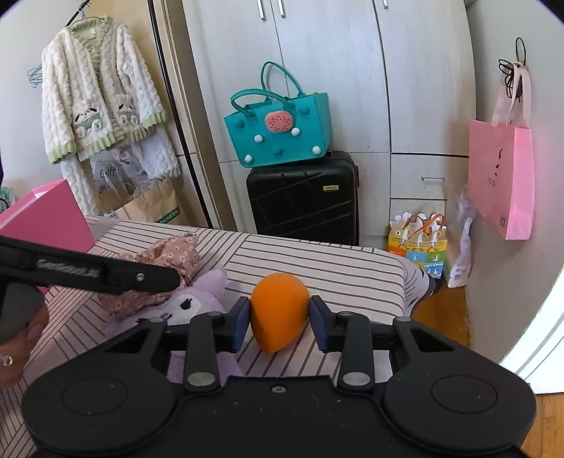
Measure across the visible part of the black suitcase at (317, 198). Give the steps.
True span ≈ 34.6 cm
Edge pixels: (249, 199), (357, 198)
Span in the image = √((357 - 249)² + (199 - 198)²) = 108 px
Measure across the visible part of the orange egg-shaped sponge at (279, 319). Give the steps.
True span ≈ 4.4 cm
Edge pixels: (279, 349), (280, 273)
Span in the image = √((280 - 279)² + (349 - 273)²) = 76 px
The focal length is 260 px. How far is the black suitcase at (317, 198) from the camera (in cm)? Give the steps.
Distance = focal length × true span / span in the image = 260 × 34.6 / 108 = 83.3 cm
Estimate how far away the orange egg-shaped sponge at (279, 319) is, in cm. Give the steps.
Distance = focal length × true span / span in the image = 260 × 4.4 / 76 = 15.1 cm
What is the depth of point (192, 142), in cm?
115.8
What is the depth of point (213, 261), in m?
0.243
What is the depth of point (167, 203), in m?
1.173
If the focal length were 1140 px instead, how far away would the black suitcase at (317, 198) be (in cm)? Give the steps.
Distance = focal length × true span / span in the image = 1140 × 34.6 / 108 = 365.2 cm
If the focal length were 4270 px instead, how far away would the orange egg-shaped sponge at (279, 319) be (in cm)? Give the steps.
Distance = focal length × true span / span in the image = 4270 × 4.4 / 76 = 247.2 cm
